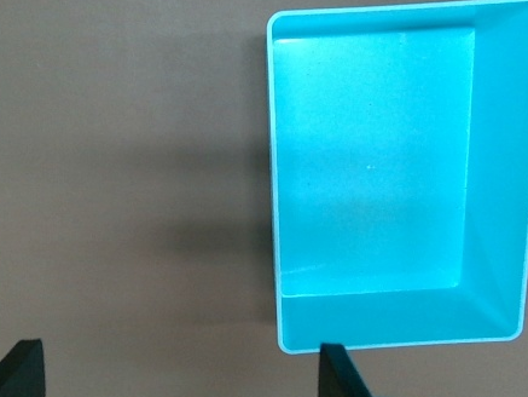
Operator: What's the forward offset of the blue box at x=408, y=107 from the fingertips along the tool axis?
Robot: around 14.0 inches
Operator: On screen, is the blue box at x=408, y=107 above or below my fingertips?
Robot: above
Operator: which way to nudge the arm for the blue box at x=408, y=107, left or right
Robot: right
